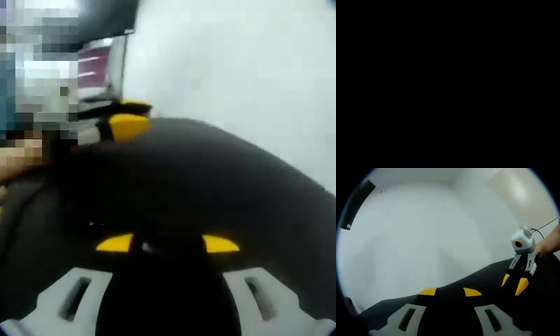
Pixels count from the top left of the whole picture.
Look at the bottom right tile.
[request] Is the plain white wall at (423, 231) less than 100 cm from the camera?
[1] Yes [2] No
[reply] [1] Yes
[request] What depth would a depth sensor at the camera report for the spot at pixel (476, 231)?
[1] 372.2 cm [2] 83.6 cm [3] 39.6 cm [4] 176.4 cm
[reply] [2] 83.6 cm
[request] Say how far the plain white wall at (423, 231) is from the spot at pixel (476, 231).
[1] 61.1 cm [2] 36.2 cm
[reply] [1] 61.1 cm
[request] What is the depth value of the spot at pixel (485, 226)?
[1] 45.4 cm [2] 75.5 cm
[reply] [2] 75.5 cm
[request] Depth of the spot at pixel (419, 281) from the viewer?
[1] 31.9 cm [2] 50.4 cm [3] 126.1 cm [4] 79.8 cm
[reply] [2] 50.4 cm
